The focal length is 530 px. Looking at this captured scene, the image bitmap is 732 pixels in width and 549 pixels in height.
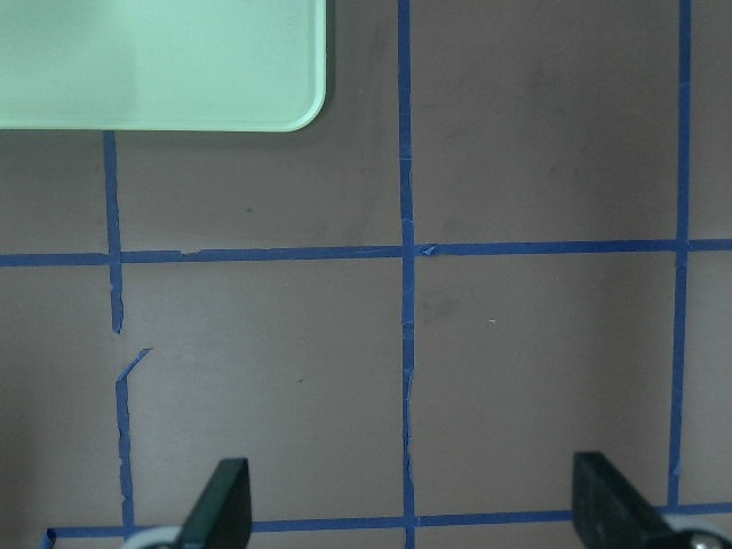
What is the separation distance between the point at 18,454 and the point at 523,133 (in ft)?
1.659

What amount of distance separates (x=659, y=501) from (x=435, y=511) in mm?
203

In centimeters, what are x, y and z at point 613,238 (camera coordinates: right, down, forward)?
(21.0, -3.2, 45.2)

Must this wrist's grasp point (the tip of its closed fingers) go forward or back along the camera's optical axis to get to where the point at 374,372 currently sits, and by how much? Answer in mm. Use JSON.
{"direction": "forward", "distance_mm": 295}

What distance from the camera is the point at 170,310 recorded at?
1.458 feet

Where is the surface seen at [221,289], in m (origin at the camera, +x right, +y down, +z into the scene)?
(-0.122, 0.011, 0.445)

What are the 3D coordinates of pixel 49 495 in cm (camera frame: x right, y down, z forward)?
(-27.3, 18.9, 45.4)

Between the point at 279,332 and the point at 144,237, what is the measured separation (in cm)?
13.6

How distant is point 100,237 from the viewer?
43.7 centimetres

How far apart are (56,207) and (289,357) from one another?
0.227 m

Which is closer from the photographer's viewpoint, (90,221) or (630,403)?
(90,221)

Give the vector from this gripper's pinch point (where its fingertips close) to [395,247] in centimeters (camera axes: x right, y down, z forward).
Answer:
(1.1, -8.2, 28.6)

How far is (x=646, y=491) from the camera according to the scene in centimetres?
47.4

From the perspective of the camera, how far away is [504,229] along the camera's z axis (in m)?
0.449

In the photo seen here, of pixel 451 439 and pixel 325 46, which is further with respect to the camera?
pixel 451 439

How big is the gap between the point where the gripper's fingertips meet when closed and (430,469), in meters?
0.327

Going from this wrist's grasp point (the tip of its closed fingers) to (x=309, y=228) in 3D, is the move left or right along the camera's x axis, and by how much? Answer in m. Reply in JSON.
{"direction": "left", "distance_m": 0.061}

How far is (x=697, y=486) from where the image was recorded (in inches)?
18.70

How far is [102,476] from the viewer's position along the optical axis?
0.455m

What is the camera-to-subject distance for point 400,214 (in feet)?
1.458

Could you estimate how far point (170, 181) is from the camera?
1.428ft

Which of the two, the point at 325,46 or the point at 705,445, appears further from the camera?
the point at 705,445

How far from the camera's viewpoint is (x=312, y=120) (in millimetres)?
434

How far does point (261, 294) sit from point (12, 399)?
22.9 cm

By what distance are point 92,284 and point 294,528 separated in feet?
0.892
